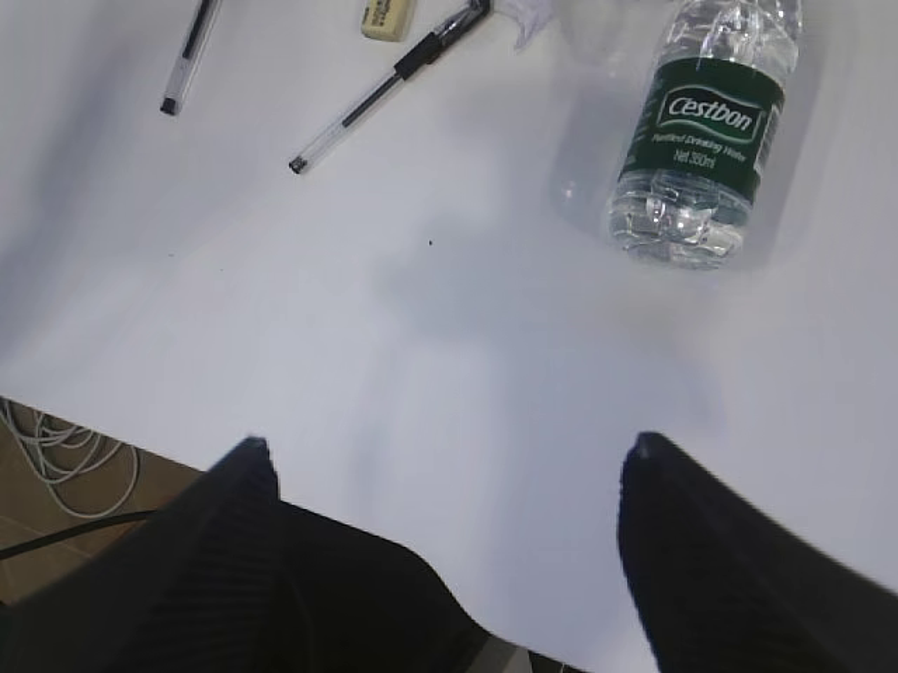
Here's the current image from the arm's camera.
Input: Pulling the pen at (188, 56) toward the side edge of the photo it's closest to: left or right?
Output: left
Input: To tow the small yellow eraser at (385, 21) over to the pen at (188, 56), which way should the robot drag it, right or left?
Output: left
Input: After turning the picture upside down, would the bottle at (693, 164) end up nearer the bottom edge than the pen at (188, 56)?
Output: no
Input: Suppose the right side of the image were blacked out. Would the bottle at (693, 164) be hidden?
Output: yes
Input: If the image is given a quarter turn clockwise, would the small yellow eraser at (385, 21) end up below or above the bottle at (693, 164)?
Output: above
